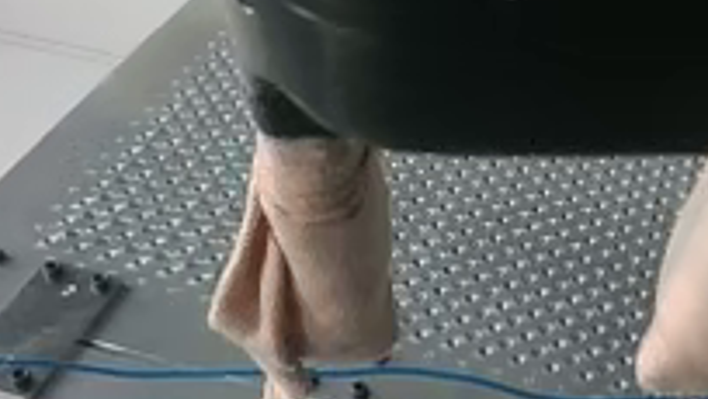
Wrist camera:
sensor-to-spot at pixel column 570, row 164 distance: 747 millimeters
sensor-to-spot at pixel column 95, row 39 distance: 2032 millimeters
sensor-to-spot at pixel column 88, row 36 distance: 2035 millimeters
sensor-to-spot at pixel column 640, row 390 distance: 580 millimeters
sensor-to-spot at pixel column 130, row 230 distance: 688 millimeters
